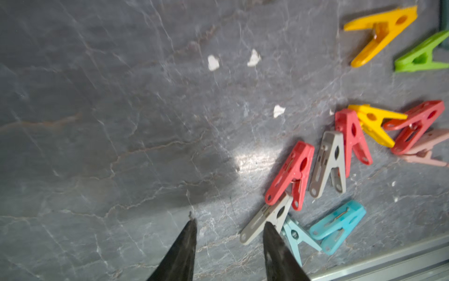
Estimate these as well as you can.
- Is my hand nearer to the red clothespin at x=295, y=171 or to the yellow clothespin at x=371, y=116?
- the red clothespin
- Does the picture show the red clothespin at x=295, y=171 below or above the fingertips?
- above
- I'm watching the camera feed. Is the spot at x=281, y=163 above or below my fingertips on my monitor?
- above
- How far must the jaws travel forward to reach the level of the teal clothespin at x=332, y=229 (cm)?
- 3.3cm
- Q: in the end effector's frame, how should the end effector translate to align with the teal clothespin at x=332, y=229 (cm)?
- 9.9cm right; 5.0cm down
